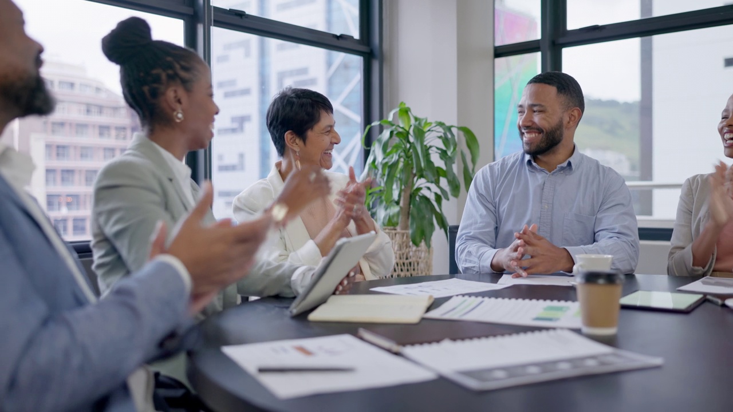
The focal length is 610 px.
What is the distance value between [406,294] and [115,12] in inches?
111

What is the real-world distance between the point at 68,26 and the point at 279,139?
161cm

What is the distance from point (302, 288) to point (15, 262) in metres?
0.87

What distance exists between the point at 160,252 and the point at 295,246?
1.44 meters

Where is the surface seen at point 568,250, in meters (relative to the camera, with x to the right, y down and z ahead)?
(0.71, 0.16, 2.14)

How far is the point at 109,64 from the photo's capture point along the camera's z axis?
138 inches

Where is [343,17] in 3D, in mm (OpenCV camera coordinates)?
(-183, -1487, 4781)

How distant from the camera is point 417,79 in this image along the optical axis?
4742mm

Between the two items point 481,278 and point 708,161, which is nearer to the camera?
point 481,278

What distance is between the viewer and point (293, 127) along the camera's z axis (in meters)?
2.59

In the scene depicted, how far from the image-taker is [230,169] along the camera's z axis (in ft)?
13.4

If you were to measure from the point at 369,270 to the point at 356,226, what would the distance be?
8.1 inches

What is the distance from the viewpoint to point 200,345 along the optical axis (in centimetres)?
106

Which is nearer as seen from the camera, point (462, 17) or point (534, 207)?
point (534, 207)

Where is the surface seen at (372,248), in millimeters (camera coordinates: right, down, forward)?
(23, 161, 2316)

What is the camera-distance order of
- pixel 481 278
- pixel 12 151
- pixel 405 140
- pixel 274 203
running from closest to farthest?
1. pixel 12 151
2. pixel 274 203
3. pixel 481 278
4. pixel 405 140

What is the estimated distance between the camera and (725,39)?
396cm

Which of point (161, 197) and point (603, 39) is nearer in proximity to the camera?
point (161, 197)

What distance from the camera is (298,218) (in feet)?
7.78

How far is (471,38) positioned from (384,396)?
169 inches

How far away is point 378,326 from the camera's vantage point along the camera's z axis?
1190 mm

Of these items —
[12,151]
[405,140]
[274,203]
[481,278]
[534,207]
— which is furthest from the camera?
[405,140]

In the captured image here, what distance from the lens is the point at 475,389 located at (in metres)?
0.79
